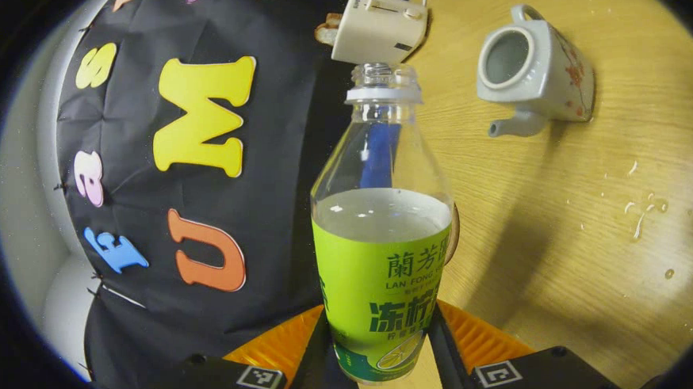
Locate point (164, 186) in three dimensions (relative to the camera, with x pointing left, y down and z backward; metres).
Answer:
(0.534, -0.032, -0.600)

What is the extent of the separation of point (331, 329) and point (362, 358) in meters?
0.024

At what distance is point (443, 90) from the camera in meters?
0.298

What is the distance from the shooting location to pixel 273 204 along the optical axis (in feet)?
2.030

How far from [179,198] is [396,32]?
694 mm

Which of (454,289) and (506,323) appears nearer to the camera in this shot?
(506,323)

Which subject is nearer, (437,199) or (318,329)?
(437,199)

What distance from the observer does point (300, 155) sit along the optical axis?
1.911ft

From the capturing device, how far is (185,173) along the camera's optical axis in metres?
0.588

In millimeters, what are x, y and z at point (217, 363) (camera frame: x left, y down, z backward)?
(51, 70, -65)

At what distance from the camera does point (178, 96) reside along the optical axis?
0.498m

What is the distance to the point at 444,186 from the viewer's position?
0.301 ft

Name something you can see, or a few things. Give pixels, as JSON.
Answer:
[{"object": "clamped water bottle", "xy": [381, 246]}]

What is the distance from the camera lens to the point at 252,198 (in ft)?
2.013

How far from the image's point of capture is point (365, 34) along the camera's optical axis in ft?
1.112

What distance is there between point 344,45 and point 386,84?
0.404 m

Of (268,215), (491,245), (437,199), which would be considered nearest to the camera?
(437,199)

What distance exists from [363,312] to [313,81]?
1.841 ft
